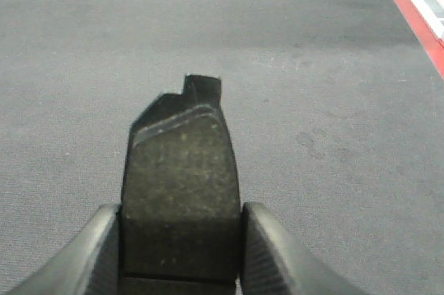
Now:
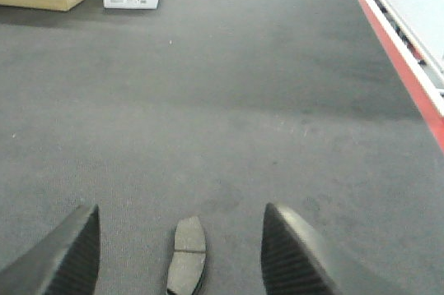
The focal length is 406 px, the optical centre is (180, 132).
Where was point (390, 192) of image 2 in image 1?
[387, 120]
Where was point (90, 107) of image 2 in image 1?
[69, 58]
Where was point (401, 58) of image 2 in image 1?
out of view
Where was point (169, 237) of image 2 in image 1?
hidden
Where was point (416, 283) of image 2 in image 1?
[415, 209]
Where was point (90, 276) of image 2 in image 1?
on the gripper
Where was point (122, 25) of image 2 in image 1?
out of view
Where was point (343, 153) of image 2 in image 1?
[337, 84]
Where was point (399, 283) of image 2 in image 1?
[398, 210]
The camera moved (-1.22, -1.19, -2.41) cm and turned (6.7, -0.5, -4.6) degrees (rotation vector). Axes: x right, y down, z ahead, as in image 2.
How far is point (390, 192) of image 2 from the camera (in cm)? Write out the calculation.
In image 1: (387, 120)
Lens distortion: small
Without the rotation = (387, 120) rotated by (-6.7, 0.5, 4.6) degrees = (391, 185)
Disparity in y = 185 - 192 = -7 px, too small to triangulate
Depth ≈ 50.0 cm
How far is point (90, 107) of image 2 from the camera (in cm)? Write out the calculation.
In image 1: (69, 58)
Lens distortion: small
Without the rotation = (69, 58) rotated by (-6.7, 0.5, 4.6) degrees = (79, 98)
Disparity in x = 79 - 90 = -11 px
Pixels from centre = 79 - 180 = -101 px
Depth = (focal length · move right - pixels from centre · move ahead) / disparity = (406 · (-1.22) - (-101) · (-2.41)) / (-11) = (-495.32 - 243.41) / (-11) = -738.73 / (-11) = 67.2 cm
